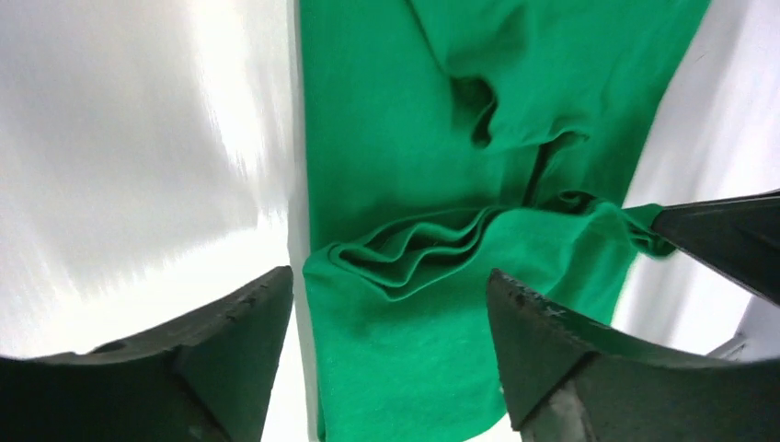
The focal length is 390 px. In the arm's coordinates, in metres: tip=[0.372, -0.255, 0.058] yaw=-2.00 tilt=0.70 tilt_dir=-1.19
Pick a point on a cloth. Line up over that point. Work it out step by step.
Cloth: pixel (386, 281)
Going straight down, the gripper lands at: (350, 242)
Offset right in the picture ≈ 0.013 m
Offset up in the picture ≈ -0.018 m
Picture right, in the arm's axes = (cos(yaw), sin(yaw)) = (cos(-2.00), sin(-2.00)) = (-0.416, -0.909)
Picture up, in the arm's axes = (-sin(yaw), cos(yaw)) = (0.909, -0.416)
Move = offset right · picture right + offset up · picture up = 0.013 · (-0.416, -0.909) + (-0.018) · (0.909, -0.416) = (-0.022, -0.004) m
Target = tip + move = (0.372, -0.255) + (-0.022, -0.004) = (0.350, -0.259) m
Distance to move = √((-0.022)² + (-0.004)²) = 0.022 m
Lined up already (within 0.02 m)? 0.022 ≥ 0.02, so no
